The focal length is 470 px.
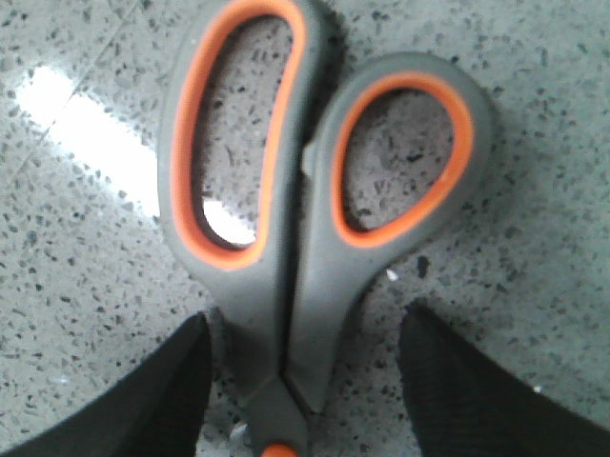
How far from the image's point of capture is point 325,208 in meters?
0.112

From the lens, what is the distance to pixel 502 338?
0.125 meters

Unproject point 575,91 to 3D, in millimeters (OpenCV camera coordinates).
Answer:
(66, -32, 117)

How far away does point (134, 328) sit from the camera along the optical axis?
0.127 m

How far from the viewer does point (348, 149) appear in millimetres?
120

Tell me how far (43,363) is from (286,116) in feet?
0.311

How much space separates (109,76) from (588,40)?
12.0 cm

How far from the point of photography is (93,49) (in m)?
0.118

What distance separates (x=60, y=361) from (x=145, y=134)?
0.067 metres

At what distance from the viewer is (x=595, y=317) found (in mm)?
123

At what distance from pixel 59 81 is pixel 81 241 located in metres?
0.041

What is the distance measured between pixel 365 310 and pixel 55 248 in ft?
0.276

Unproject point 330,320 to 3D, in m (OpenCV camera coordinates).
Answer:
(0.005, 0.025, 0.117)

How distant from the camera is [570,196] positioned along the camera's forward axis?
0.394ft

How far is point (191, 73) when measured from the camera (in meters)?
0.110

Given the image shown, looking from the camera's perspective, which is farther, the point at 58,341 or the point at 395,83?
the point at 58,341

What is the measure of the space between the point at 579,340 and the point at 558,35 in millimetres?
78

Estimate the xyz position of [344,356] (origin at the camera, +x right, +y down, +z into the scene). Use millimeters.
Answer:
(10, 38, 127)

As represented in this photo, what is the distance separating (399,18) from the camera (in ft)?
0.379
